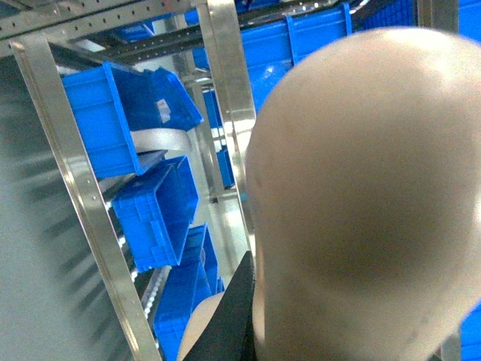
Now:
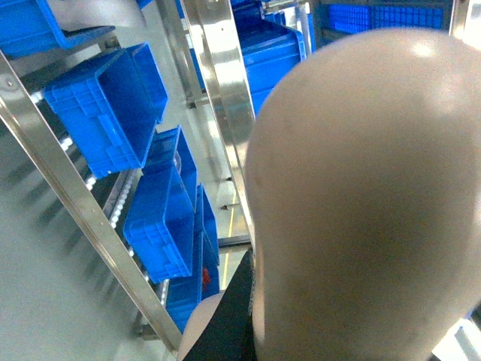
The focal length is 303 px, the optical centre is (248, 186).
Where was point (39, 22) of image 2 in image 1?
[125, 159]
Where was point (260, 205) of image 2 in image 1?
on the gripper
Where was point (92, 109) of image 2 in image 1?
[147, 216]
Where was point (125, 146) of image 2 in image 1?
[167, 246]
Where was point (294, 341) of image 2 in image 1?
on the gripper
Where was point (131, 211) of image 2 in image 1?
[161, 303]
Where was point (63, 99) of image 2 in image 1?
[126, 208]
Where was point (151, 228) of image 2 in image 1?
[178, 321]
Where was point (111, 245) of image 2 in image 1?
[142, 335]
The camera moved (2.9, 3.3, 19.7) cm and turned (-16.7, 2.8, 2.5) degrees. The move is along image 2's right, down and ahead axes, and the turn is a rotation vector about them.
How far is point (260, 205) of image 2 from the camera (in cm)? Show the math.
In image 1: it moves with the camera, so can't triangulate
Depth ≈ 6.0 cm
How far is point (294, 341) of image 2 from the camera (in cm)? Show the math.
In image 1: it moves with the camera, so can't triangulate
Depth ≈ 6.2 cm
